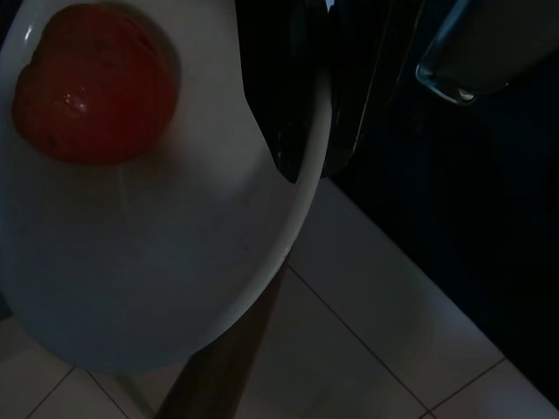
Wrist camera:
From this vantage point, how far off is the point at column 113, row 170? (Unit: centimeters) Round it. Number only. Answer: 15
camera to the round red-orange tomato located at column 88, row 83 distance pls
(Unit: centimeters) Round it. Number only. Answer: 12
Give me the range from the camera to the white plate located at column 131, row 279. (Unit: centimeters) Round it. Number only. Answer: 13
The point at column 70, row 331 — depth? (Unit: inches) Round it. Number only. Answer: 4
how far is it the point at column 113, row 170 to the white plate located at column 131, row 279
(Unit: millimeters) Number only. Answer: 51
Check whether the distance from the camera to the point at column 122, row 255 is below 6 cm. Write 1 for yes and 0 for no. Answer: 0
